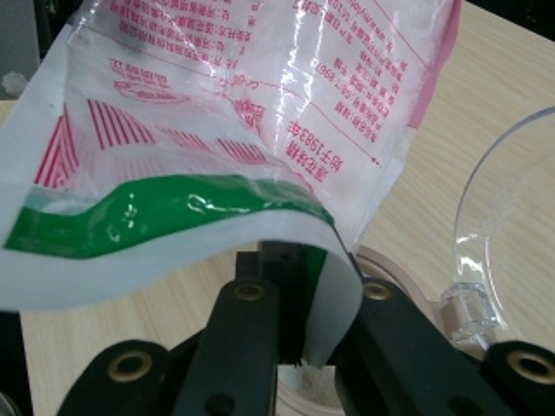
Question: What's the depth to the point at x=502, y=285, in cm? No need to be exact. Just the number.
Answer: 26

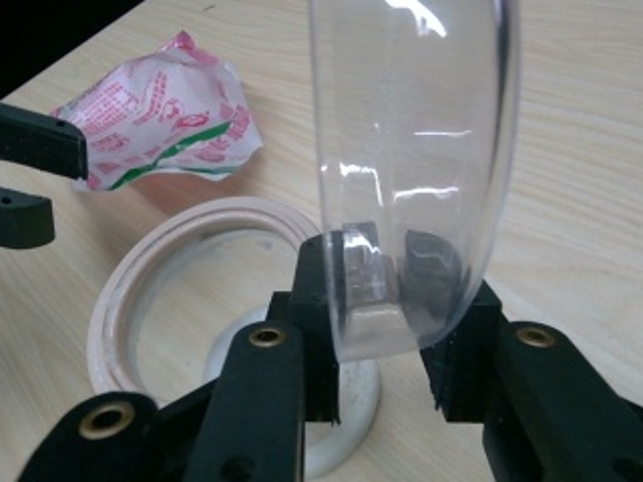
Question: What's the depth to the point at x=47, y=252, in cm? No need to be exact. Just the number.
Answer: 30

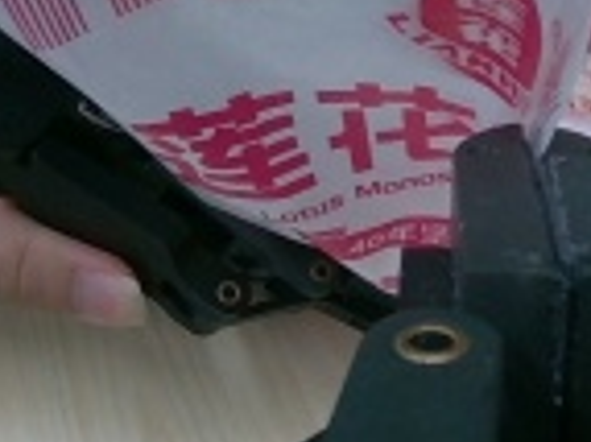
Question: What's the depth to the point at x=564, y=270, in cm? No need to be exact. Just the number.
Answer: 8

